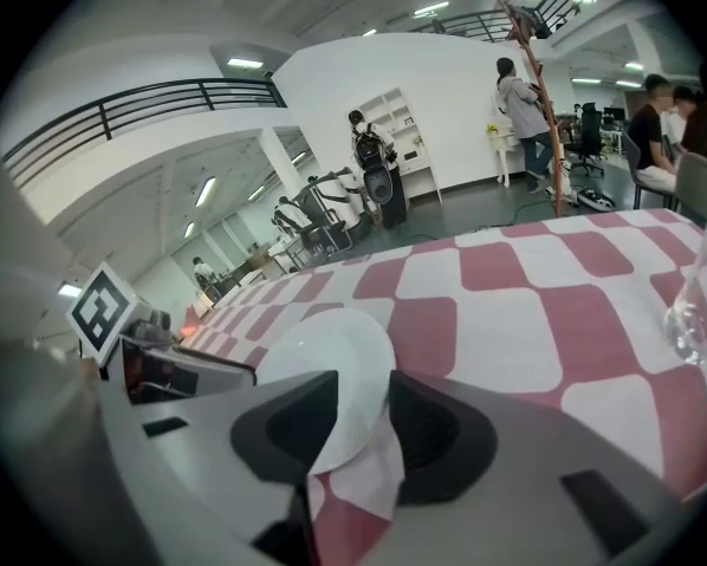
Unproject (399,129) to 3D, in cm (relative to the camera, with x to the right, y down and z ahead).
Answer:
(68.9, -243.4, 226.0)

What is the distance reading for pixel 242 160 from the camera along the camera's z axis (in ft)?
10.93

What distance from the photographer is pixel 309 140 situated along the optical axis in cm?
294.7

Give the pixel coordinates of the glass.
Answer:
(702,301)

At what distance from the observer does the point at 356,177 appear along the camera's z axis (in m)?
3.04

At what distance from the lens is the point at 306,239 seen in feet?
6.94

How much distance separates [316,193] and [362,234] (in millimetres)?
909

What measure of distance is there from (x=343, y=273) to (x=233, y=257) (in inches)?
268.65

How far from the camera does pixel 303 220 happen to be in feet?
6.97

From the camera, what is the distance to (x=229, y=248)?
5508mm

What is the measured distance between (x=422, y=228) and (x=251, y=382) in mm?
2296

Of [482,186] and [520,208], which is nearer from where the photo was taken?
[520,208]

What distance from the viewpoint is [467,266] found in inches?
7.09

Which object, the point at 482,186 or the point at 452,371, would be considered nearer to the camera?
the point at 452,371

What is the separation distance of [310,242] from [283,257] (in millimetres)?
1092

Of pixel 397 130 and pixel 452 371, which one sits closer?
pixel 452 371

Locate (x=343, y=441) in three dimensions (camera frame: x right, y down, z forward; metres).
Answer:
(-0.009, 0.114, 0.103)

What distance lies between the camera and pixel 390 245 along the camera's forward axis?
2.13 meters
